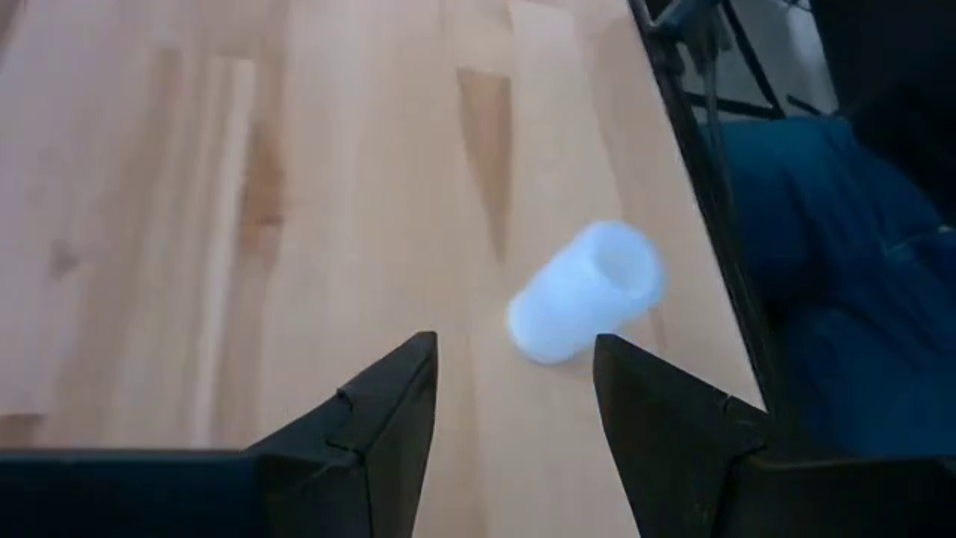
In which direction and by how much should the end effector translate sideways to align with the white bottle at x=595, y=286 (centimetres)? 2.5 centimetres right.
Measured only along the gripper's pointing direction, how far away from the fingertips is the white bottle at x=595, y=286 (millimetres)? Approximately 44 millimetres.
